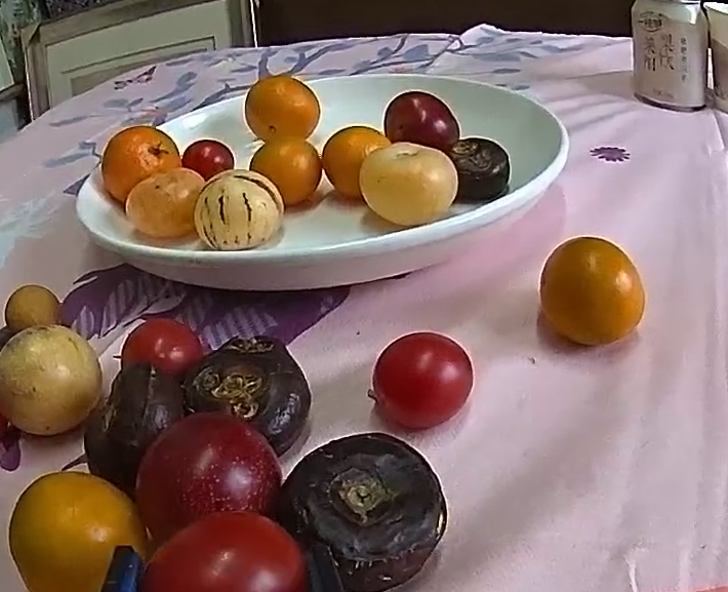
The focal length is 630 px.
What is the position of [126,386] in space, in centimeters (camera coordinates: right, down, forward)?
(-6.9, 2.6, 17.3)

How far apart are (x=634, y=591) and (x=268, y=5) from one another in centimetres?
135.9

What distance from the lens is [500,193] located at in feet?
0.986

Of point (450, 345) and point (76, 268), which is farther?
point (76, 268)

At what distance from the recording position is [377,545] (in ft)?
0.443

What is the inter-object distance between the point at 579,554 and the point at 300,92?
31.3cm

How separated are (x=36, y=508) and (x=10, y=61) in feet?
5.522

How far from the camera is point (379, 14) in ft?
4.019

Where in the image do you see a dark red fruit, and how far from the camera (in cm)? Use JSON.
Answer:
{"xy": [208, 477], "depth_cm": 14.1}

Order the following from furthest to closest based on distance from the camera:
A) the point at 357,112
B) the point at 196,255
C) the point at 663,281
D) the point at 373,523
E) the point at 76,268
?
the point at 357,112, the point at 76,268, the point at 663,281, the point at 196,255, the point at 373,523

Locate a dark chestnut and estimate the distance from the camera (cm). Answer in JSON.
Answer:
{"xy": [365, 513], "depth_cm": 14.2}

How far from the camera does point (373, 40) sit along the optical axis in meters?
0.672

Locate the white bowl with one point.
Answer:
(519, 190)

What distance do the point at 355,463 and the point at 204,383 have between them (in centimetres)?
6.2

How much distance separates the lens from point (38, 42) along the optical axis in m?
1.381

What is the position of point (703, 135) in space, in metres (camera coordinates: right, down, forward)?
(0.244, -0.120, 0.392)

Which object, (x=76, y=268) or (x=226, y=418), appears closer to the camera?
(x=226, y=418)

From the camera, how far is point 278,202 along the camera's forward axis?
283 mm

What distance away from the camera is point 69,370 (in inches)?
7.43

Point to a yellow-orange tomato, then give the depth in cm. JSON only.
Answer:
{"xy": [73, 539], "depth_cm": 12.7}

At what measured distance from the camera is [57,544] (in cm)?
12.6
